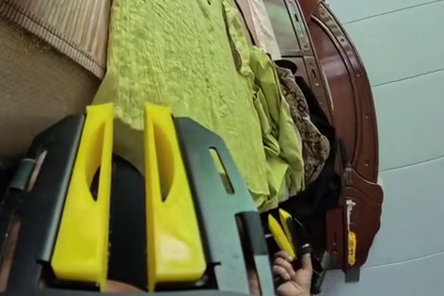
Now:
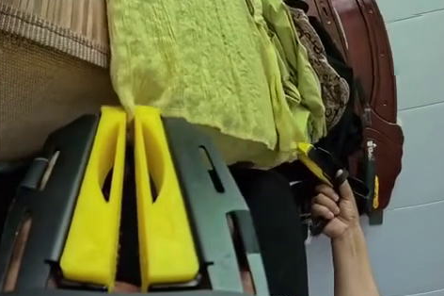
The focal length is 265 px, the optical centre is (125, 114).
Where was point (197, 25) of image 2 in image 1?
[182, 66]
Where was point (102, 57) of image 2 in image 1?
[100, 70]
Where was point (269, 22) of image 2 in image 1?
[255, 76]
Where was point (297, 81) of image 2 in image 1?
[278, 135]
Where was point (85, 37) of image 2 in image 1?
[89, 53]
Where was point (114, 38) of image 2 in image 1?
[110, 59]
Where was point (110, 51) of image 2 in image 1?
[106, 68]
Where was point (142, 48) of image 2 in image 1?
[129, 72]
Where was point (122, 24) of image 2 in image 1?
[118, 51]
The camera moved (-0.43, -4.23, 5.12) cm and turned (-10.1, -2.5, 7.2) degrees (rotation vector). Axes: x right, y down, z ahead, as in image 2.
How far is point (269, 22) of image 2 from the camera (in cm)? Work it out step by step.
Same point in image 1: (255, 76)
Lens distortion: too large to triangulate
Depth by eye ≈ 91.7 cm
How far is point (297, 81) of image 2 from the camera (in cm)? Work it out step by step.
Same point in image 1: (278, 135)
Lens distortion: too large to triangulate
Depth by eye ≈ 95.2 cm
